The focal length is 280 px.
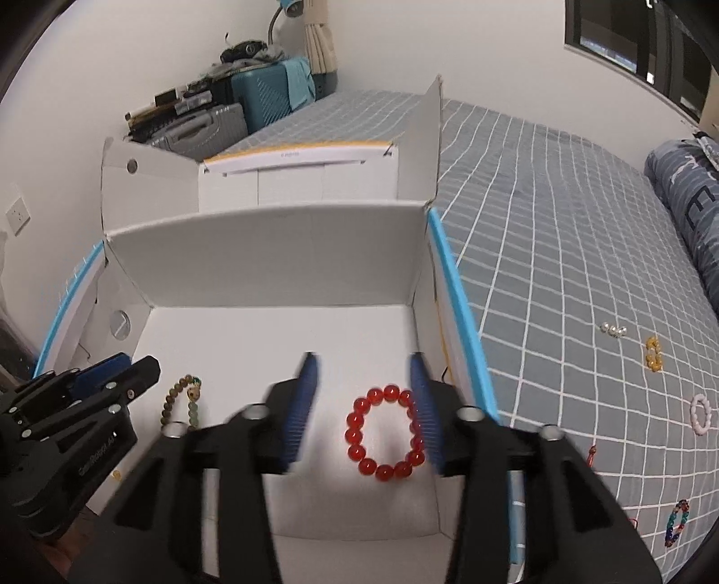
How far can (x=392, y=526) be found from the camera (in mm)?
149

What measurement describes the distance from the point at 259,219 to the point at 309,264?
0.204 feet

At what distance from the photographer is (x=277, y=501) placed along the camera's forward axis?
160 mm

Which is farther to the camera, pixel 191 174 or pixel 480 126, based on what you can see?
pixel 480 126

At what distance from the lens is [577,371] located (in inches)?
8.69

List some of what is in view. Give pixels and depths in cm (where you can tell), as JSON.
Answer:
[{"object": "multicoloured bead bracelet", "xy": [677, 528]}, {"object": "white bead ring", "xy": [701, 413]}, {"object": "red bracelet", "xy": [387, 434]}, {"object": "bed stand suitcases", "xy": [252, 95], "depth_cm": 73.7}]

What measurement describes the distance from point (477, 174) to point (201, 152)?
0.805 meters

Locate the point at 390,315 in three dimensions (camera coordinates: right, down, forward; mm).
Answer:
(24, 23, 277)

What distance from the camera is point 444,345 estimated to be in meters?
0.162

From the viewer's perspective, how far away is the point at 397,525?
149 mm

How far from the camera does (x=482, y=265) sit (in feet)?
1.093

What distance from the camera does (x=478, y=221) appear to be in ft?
1.342

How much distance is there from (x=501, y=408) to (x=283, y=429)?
0.668ft

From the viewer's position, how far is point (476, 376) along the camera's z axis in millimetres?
117

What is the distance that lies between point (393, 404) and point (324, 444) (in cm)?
6.6

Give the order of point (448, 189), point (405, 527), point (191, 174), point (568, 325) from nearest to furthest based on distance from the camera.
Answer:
point (405, 527)
point (568, 325)
point (191, 174)
point (448, 189)

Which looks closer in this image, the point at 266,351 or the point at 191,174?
the point at 266,351

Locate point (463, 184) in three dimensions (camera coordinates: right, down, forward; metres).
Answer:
(0.192, -0.216, 0.502)
